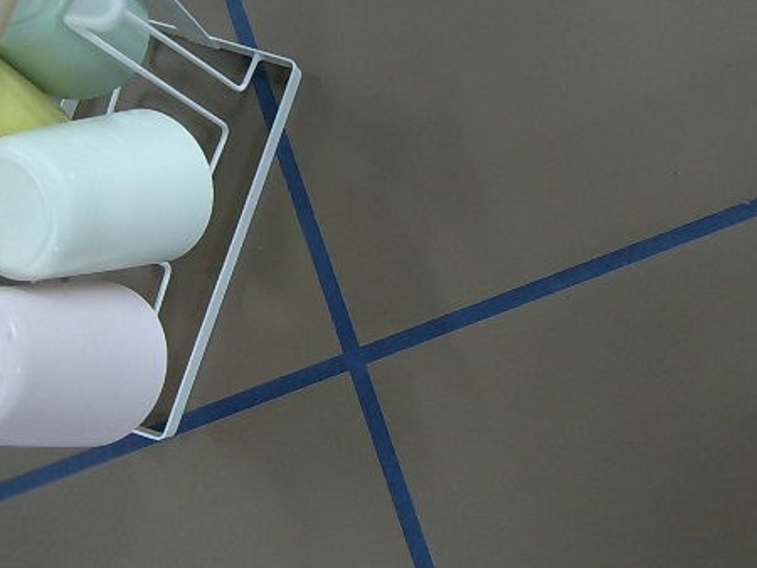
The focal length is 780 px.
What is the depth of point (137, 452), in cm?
43.9
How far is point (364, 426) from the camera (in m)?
0.43
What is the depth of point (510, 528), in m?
0.41
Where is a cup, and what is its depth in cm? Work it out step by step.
Pixel: (9, 365)
Edges: (32, 286), (32, 444)
Size in pixels = 444 - 286 = 158 px
True size ≈ 6.2 cm
Distance = focal length * true size / size in pixels = 780 * 6.2 / 158 = 30.6 cm
